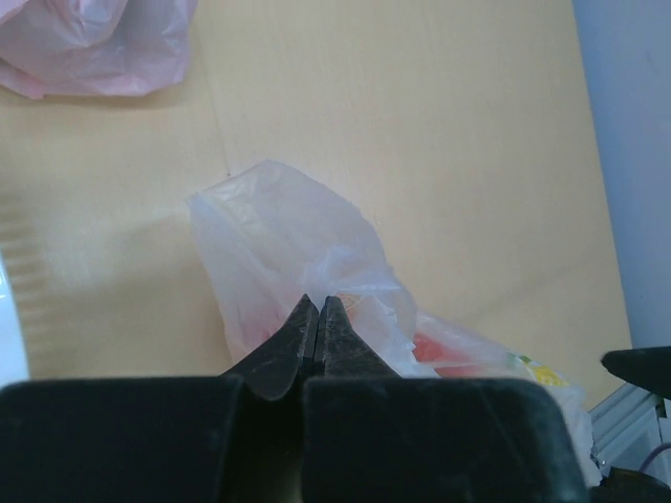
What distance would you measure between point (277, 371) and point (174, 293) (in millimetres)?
256

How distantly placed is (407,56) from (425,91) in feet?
0.14

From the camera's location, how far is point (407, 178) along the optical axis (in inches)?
17.08

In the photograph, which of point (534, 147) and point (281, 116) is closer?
point (281, 116)

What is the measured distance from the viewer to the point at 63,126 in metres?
0.28

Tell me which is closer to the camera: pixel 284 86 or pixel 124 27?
pixel 124 27

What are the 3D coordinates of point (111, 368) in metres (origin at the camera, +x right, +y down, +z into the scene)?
(-0.154, 0.081, 0.287)

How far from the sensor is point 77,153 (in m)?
0.29

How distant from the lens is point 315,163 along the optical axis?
381 mm

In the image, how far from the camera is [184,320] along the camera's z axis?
1.026ft

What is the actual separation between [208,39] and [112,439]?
37.3cm

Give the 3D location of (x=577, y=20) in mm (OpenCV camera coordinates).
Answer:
(388, -367, 638)

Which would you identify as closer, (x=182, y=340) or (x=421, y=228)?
(x=182, y=340)

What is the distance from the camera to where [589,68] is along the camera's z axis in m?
0.64

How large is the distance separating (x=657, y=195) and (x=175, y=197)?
0.67m

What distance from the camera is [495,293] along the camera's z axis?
1.603 feet

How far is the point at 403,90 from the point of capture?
0.44 m
